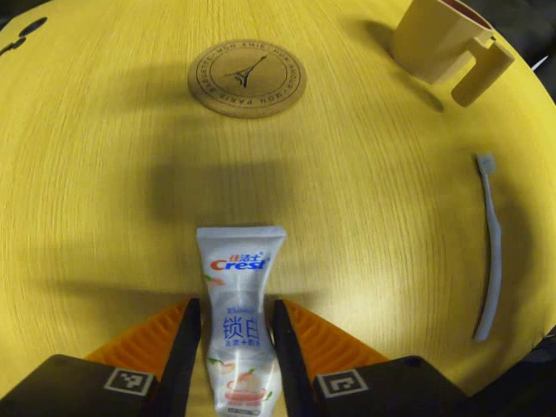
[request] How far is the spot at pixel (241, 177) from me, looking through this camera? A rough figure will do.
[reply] 16 cm from the camera.
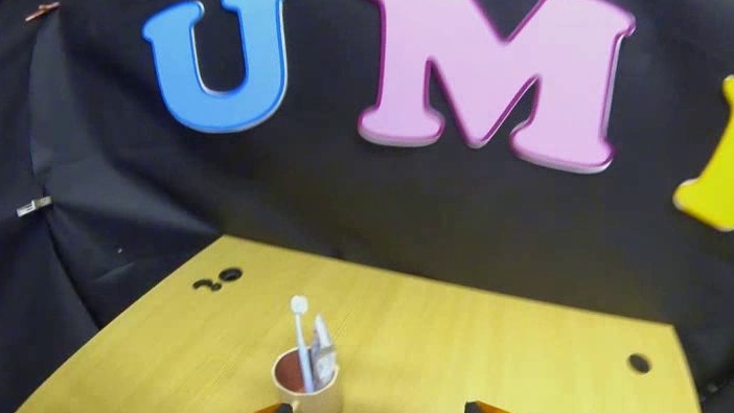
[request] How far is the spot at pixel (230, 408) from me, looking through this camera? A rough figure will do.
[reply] 36 cm from the camera.
